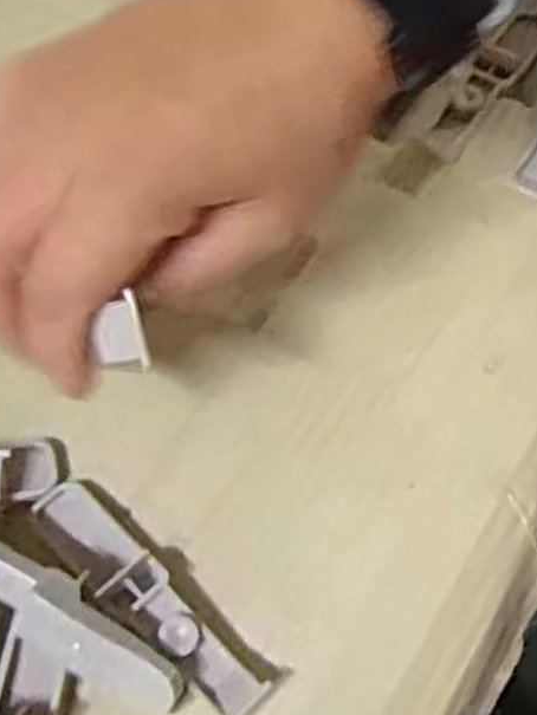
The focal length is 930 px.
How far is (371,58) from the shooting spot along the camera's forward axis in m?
0.24

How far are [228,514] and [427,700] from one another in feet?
0.29

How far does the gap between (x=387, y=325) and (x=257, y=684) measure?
0.450ft

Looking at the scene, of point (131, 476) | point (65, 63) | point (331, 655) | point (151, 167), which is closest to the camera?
point (151, 167)

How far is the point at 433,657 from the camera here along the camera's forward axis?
282mm

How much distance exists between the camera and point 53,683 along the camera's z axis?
0.28 m

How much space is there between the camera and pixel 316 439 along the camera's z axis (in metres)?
0.32

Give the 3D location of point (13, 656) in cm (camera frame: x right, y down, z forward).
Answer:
(-7.6, 9.0, 28.0)

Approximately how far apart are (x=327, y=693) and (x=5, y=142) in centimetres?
18.0

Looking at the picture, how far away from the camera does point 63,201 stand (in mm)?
243

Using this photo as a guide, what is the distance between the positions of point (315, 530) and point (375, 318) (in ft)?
0.27

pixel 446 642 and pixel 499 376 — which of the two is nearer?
pixel 446 642

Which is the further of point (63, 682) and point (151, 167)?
point (63, 682)

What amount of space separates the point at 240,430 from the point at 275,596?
0.06 metres

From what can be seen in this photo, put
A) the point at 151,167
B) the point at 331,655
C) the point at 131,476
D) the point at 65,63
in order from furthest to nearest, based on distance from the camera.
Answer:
the point at 131,476 > the point at 331,655 > the point at 65,63 > the point at 151,167

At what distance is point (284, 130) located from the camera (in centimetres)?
24.1

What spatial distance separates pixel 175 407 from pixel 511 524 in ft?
0.40

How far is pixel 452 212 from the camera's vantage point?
1.188ft

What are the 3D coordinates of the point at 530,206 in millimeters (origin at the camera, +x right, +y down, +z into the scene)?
(101, -58, 360)

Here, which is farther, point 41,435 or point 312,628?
point 41,435

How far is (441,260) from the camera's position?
1.150ft

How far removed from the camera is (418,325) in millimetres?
338

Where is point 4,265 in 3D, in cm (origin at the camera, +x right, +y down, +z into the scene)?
(-6.8, -2.3, 25.4)
